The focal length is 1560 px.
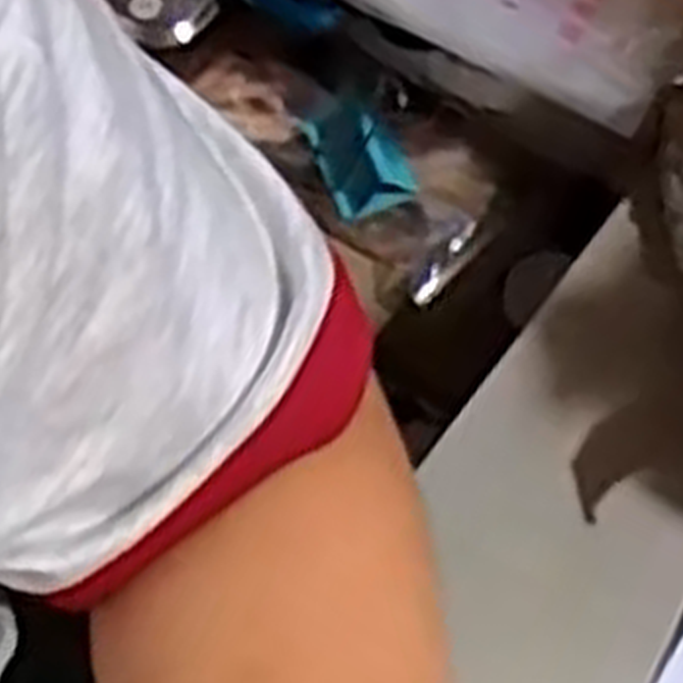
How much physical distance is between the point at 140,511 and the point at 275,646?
0.042m

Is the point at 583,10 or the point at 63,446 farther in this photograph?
the point at 583,10

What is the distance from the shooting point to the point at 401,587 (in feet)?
1.135

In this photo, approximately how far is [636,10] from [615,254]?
0.244ft

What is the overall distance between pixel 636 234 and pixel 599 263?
0.049ft

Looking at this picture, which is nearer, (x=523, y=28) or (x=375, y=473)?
(x=375, y=473)

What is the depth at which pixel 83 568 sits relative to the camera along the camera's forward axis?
0.338 meters

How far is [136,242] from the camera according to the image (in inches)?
12.07

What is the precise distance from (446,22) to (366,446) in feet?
0.552

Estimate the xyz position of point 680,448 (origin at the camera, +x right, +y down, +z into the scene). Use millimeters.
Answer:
(96, 30, 437)

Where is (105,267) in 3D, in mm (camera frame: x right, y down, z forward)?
(-45, -14, 302)

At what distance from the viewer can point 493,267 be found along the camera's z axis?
1.820 ft

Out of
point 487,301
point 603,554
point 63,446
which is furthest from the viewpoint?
point 487,301

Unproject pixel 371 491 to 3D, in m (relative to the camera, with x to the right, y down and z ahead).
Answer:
(0.007, 0.034, 0.358)

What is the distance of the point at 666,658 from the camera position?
40.8 cm

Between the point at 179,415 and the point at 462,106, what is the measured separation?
0.262 meters

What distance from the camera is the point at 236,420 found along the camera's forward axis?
0.339 metres

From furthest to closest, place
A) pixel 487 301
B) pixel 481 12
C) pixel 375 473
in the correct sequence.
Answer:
1. pixel 487 301
2. pixel 481 12
3. pixel 375 473

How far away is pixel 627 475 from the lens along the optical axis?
1.438ft

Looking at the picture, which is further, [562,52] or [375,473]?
[562,52]

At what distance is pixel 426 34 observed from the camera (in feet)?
1.589

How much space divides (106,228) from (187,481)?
63 millimetres

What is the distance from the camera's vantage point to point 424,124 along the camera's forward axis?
562 mm
